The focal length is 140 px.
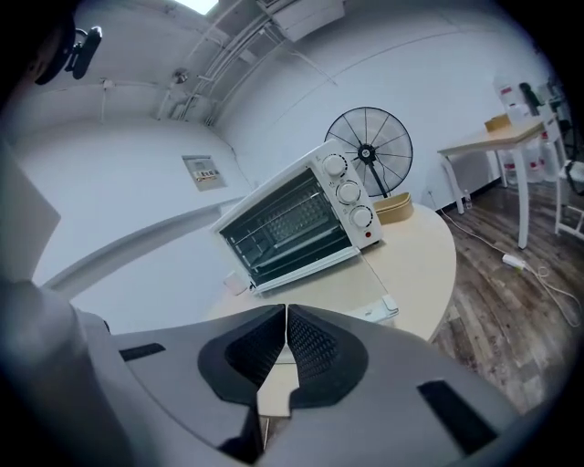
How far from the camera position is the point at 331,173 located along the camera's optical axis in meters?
0.262

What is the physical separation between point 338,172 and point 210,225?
4.859ft

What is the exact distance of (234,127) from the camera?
5.647 feet

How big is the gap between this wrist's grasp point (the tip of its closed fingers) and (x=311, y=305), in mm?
177

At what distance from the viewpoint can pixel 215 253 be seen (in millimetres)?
1315

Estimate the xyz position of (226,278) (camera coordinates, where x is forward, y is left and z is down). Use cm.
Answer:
(52.6, 26.2, 17.5)

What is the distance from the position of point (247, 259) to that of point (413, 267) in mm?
428

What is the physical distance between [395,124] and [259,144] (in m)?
1.637

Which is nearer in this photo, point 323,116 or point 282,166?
point 323,116

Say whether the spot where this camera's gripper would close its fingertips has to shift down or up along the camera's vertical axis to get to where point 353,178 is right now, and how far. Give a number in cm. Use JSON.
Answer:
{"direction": "up", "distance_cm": 17.6}

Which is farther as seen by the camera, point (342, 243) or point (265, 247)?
point (265, 247)

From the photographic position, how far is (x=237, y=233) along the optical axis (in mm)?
408

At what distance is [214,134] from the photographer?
175.8 cm

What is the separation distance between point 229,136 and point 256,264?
235.4 centimetres

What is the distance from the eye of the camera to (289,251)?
382 millimetres

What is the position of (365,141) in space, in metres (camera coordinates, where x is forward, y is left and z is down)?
(0.947, -0.638, -0.804)

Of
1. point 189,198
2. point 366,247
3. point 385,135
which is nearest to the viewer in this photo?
point 366,247

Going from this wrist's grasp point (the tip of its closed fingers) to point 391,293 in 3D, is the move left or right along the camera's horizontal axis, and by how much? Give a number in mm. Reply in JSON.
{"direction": "right", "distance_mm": 160}

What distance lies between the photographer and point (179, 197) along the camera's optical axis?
1091 millimetres

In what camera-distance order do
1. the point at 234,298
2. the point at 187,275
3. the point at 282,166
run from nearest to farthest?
the point at 234,298
the point at 187,275
the point at 282,166

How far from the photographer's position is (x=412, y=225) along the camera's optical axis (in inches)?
10.85

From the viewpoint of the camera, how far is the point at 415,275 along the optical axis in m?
0.165

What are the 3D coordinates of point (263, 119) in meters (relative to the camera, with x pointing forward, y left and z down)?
(1.539, 0.371, -1.602)

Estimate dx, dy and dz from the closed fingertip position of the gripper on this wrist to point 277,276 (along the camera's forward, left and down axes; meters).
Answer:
(0.284, 0.029, 0.065)

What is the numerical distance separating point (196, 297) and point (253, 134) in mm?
2128

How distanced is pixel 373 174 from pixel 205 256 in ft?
5.816

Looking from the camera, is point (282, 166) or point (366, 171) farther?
point (282, 166)
